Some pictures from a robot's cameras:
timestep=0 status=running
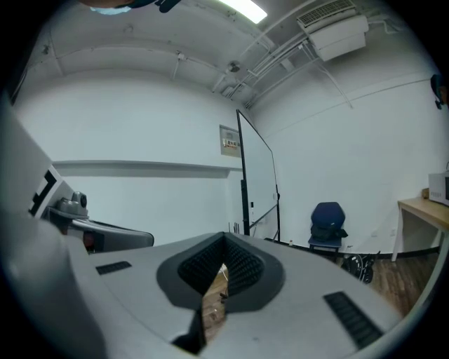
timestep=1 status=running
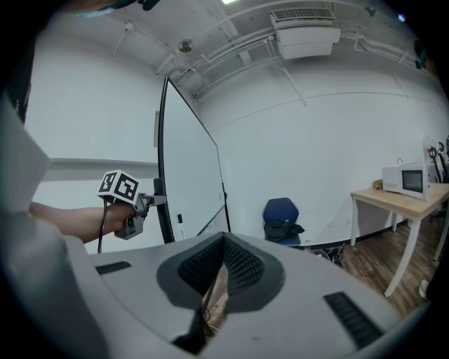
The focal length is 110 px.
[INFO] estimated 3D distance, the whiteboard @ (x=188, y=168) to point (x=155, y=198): 1.1 feet
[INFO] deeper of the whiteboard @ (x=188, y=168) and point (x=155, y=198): the whiteboard @ (x=188, y=168)
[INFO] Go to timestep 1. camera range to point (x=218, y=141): 6.1 feet
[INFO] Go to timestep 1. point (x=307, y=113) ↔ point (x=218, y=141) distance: 4.9 feet
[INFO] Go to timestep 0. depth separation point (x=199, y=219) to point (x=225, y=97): 2.0 feet
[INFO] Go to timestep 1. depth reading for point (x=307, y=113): 3.8 feet
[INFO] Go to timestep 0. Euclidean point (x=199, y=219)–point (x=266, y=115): 7.9 feet
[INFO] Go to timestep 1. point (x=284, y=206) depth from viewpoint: 4.1 feet
